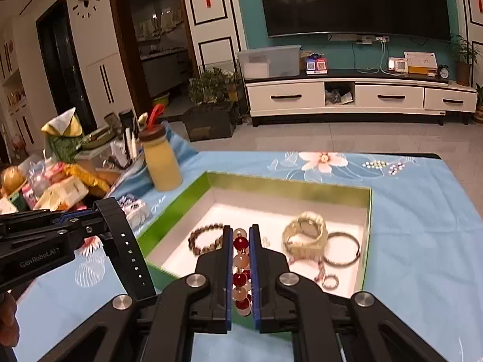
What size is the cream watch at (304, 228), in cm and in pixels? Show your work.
Physical size ≈ 6.6 cm
Endpoints: (302, 259), (306, 211)
Size in pixels = sqrt((306 - 302)^2 + (259 - 211)^2) = 48 px
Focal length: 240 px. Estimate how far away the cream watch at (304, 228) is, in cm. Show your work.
Distance from the camera = focal length * physical size / size in pixels = 240 * 6.6 / 48 = 33.0 cm
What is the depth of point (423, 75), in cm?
149.0
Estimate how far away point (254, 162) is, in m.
0.570
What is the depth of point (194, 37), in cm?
199.0
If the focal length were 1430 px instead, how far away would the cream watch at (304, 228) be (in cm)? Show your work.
Distance from the camera = focal length * physical size / size in pixels = 1430 * 6.6 / 48 = 196.6 cm
